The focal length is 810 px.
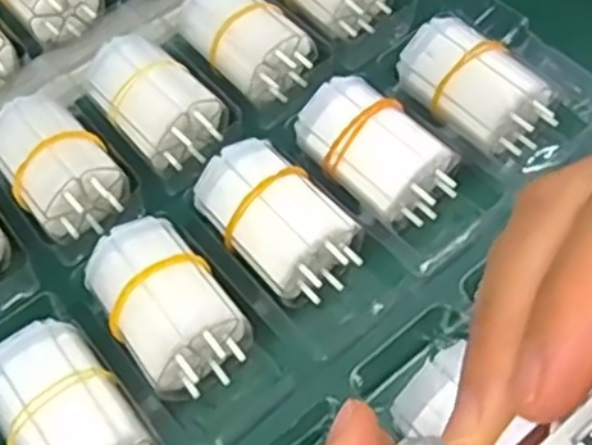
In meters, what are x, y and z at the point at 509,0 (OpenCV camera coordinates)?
(0.113, -0.118, 0.425)

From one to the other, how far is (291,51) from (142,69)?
2.55 inches

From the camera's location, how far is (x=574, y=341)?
13.4 cm

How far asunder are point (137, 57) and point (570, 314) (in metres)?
0.25

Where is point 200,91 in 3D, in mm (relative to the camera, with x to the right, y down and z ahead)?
(-41, -56, 339)

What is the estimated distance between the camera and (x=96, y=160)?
31.8cm

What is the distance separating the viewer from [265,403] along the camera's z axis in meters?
0.30

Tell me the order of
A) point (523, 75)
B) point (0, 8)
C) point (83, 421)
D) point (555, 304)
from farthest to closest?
point (0, 8) → point (523, 75) → point (83, 421) → point (555, 304)

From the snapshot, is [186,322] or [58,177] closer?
[186,322]

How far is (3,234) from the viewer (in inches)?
12.47

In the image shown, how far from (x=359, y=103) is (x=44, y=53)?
0.546 ft

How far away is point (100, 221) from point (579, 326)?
23.2 centimetres

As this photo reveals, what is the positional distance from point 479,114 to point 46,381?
0.19 m

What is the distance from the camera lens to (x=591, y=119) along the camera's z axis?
33.5 centimetres

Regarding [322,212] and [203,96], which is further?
[203,96]

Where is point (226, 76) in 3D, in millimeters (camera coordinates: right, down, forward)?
(-31, -65, 354)

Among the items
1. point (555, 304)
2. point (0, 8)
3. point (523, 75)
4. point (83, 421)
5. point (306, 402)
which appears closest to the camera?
point (555, 304)

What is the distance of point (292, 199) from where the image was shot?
300 millimetres

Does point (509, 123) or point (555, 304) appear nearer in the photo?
point (555, 304)

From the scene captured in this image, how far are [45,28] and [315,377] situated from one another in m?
0.21

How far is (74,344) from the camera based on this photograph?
281mm

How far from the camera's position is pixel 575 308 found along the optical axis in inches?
5.31

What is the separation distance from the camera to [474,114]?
0.32 metres
